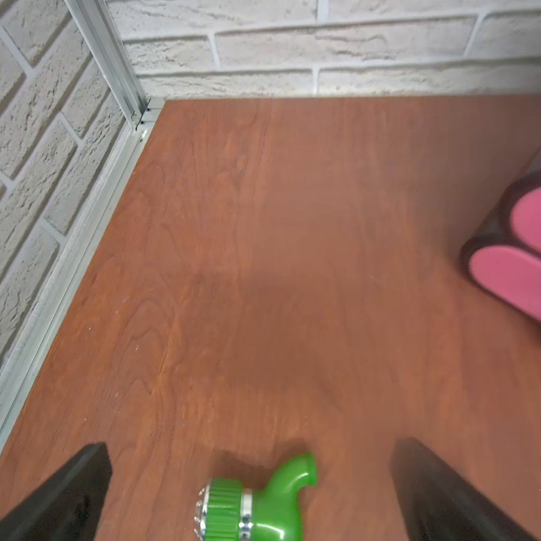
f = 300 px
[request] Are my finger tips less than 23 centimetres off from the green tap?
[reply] Yes.
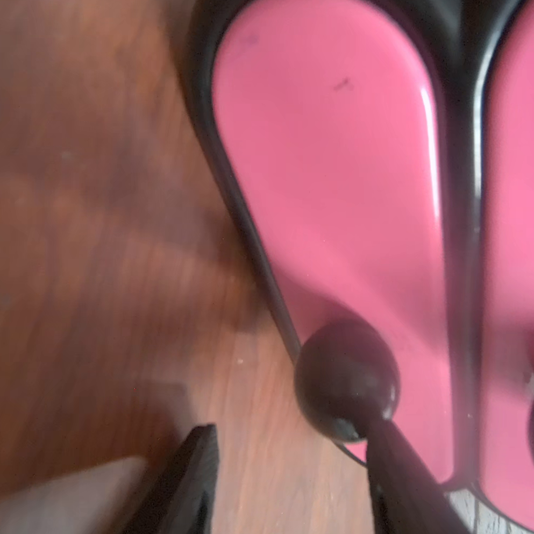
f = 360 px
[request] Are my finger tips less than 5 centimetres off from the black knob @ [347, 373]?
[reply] Yes.
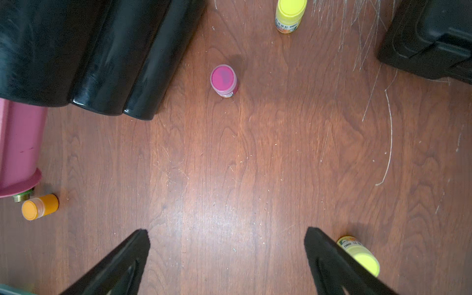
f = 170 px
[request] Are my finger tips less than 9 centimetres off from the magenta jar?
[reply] No.
